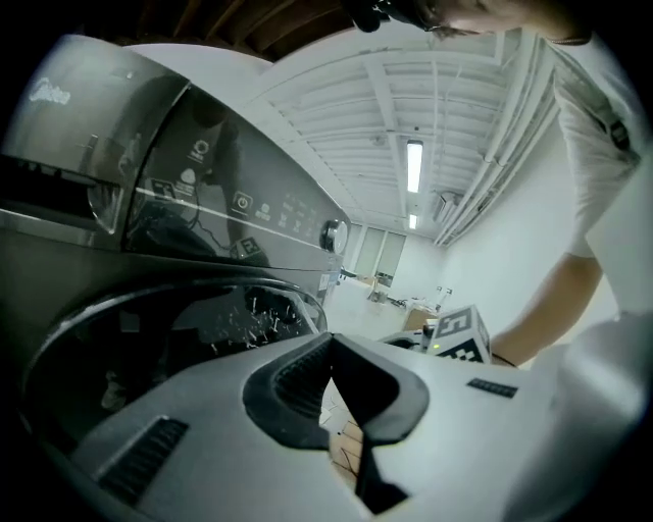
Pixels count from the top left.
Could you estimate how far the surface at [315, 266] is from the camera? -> 273 mm
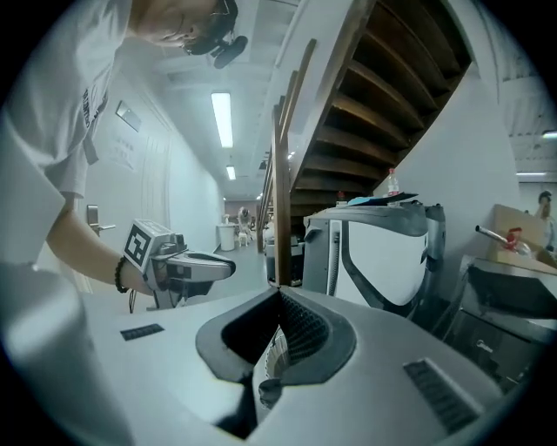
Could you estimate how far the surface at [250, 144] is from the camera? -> 2470 mm
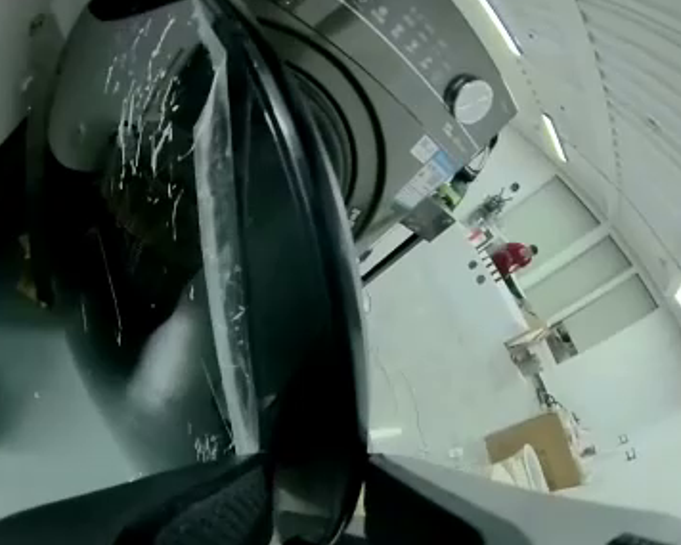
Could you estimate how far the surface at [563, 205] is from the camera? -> 4746 mm
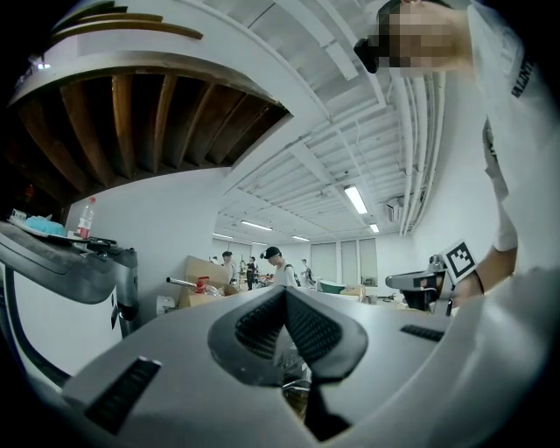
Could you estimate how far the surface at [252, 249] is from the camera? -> 5343 mm
